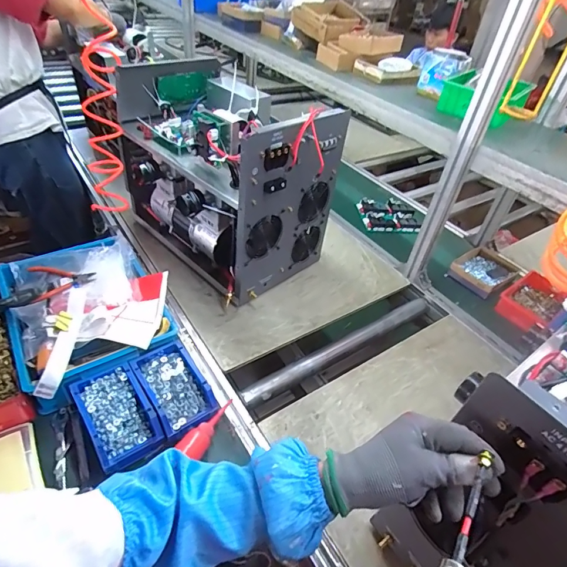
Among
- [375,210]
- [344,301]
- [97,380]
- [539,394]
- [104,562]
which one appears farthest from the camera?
[375,210]

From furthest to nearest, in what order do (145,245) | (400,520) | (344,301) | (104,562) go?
(145,245), (344,301), (400,520), (104,562)

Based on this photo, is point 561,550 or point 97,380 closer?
point 561,550

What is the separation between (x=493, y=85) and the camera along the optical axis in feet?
2.625

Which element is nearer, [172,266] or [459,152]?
[459,152]

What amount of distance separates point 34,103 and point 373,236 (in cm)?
117.7

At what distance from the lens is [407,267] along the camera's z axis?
115.7 centimetres

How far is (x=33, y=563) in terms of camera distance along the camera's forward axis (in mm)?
214

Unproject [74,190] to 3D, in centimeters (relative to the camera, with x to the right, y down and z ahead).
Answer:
(-73.7, -32.8, 137.7)

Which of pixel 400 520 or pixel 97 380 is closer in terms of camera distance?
pixel 400 520

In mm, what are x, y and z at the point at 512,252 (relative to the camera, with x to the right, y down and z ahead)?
(822, -111, 1405)

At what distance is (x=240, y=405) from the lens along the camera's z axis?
0.801 m

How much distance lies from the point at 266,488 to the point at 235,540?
0.175 feet

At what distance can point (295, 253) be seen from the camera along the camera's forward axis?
1060 millimetres

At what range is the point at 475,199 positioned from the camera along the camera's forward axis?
5.571 feet

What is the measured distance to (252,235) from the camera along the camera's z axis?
891 mm

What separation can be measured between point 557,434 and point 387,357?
1.977 feet

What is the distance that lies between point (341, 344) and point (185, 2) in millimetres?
1885

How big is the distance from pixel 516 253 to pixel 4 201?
2.283 meters

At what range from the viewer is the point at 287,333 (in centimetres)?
95.8

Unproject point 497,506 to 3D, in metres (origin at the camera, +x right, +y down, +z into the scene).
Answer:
(0.206, 0.214, 0.376)

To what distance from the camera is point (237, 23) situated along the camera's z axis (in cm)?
170.8

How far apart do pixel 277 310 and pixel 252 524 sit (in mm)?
687
